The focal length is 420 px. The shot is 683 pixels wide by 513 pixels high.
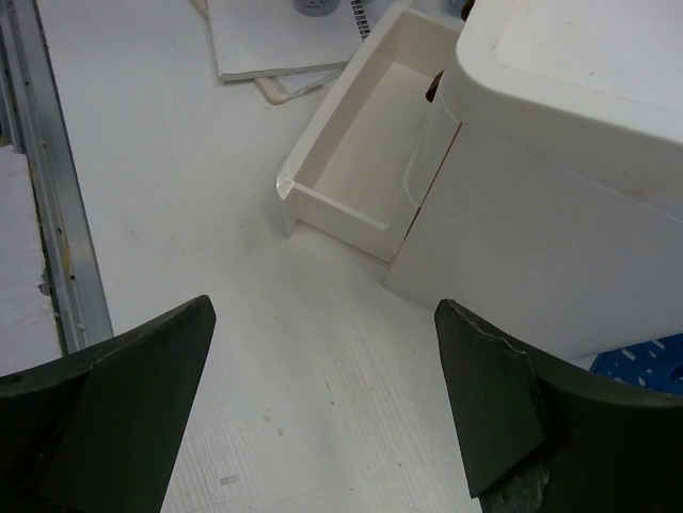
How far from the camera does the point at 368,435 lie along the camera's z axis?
343 millimetres

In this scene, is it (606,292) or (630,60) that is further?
(606,292)

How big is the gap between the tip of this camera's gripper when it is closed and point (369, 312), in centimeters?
23.5

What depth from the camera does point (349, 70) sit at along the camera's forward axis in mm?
387

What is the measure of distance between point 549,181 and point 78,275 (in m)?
0.40

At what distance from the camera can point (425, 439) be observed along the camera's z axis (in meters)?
0.34

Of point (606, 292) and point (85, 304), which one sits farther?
point (85, 304)

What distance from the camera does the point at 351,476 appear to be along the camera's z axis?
33.1 centimetres

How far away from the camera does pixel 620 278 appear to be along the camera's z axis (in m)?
0.22

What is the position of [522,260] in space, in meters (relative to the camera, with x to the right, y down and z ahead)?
(0.106, -0.002, 0.246)

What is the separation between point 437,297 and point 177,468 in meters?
0.25

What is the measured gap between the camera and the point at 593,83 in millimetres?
176

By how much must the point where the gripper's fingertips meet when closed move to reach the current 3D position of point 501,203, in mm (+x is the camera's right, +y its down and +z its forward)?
(88, -47, 64)

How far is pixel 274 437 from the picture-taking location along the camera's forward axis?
1.108 ft

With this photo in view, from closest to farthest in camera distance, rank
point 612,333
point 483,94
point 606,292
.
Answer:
point 483,94 → point 606,292 → point 612,333

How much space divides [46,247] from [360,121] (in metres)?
0.34

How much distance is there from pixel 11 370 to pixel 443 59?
0.51 metres

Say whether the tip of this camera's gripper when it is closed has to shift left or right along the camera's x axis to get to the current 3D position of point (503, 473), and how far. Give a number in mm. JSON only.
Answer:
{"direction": "right", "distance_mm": 42}

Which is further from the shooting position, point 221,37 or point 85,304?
point 221,37

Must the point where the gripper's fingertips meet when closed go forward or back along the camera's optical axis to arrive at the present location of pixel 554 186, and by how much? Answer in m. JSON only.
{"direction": "forward", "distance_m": 0.037}

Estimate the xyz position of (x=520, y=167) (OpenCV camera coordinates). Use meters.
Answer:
(0.080, -0.043, 0.187)

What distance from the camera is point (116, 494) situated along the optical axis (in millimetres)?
87

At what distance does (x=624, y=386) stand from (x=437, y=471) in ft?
0.98

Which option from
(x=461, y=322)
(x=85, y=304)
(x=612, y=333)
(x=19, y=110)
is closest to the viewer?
(x=461, y=322)

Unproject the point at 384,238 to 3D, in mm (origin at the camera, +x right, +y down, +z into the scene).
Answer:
(35, -20, 346)

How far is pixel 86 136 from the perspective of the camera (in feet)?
1.41

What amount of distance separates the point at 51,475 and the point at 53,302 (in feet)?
1.21
